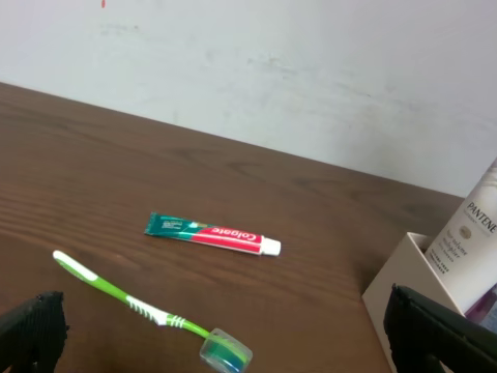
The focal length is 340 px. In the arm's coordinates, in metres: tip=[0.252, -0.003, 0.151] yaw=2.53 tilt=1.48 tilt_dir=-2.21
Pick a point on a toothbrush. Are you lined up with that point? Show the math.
Toothbrush: pixel (227, 353)
Spot straight below the gripper: below the image
Error right in the image ≈ 0.050 m
Error up in the image ≈ 0.085 m
Image right, in the arm's axes = (cos(yaw), sin(yaw)) = (cos(2.53), sin(2.53)) = (-0.819, 0.574)
Image up, in the arm's axes = (-sin(yaw), cos(yaw)) = (-0.574, -0.819)
Move = error right × image right + error up × image up = 0.050 × (-0.819, 0.574) + 0.085 × (-0.574, -0.819) = (-0.090, -0.041) m
Target = tip + move = (0.252, -0.003) + (-0.090, -0.041) = (0.162, -0.044) m
Distance to move = √((-0.090)² + (-0.041)²) = 0.099 m
Lined up (within 0.02 m)? 0.099 ≥ 0.02, so no
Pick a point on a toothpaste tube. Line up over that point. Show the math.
Toothpaste tube: pixel (178, 228)
Spot straight below the gripper: below the image
Error right in the image ≈ -0.001 m
Error up in the image ≈ 0.221 m
Image right, in the arm's axes = (cos(yaw), sin(yaw)) = (cos(2.53), sin(2.53)) = (-0.819, 0.574)
Image up, in the arm's axes = (-sin(yaw), cos(yaw)) = (-0.574, -0.819)
Move = error right × image right + error up × image up = -0.001 × (-0.819, 0.574) + 0.221 × (-0.574, -0.819) = (-0.126, -0.182) m
Target = tip + move = (0.252, -0.003) + (-0.126, -0.182) = (0.126, -0.185) m
Distance to move = √((-0.126)² + (-0.182)²) = 0.221 m
Lined up to begin with (within 0.02 m)? 0.221 ≥ 0.02, so no
